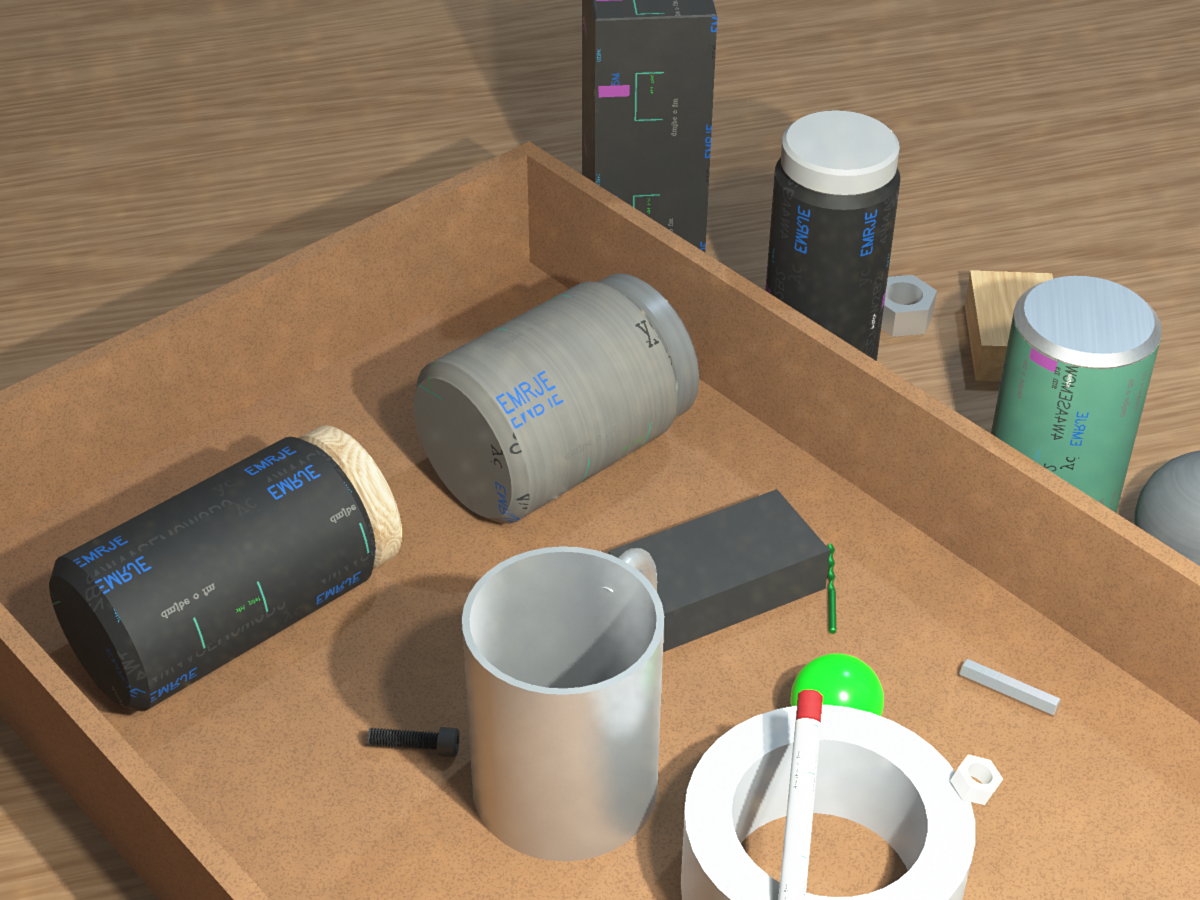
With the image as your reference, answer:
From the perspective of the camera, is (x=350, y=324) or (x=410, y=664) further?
(x=350, y=324)

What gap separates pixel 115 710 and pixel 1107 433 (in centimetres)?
46.2

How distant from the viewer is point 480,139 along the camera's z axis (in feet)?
3.917

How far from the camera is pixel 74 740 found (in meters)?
0.760

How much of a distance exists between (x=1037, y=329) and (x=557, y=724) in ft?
0.965

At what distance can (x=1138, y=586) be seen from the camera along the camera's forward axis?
2.727ft

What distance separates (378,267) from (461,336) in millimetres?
62

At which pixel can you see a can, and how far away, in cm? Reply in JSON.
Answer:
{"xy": [1078, 380], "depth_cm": 84.9}

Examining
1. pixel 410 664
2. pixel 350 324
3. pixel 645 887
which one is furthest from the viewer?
pixel 350 324

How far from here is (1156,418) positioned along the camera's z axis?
3.274 feet

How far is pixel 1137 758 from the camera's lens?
32.50 inches

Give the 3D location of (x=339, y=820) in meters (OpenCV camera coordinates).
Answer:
(-0.109, 0.155, 0.799)

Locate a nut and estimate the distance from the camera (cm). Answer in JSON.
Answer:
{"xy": [980, 772], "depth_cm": 75.5}

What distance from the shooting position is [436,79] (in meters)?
1.247

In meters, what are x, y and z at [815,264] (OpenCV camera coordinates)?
(0.107, -0.092, 0.952)

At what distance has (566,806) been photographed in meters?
0.760

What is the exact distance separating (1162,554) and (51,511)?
0.523 m

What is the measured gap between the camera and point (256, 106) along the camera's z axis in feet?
4.007

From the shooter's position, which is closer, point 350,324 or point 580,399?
point 580,399
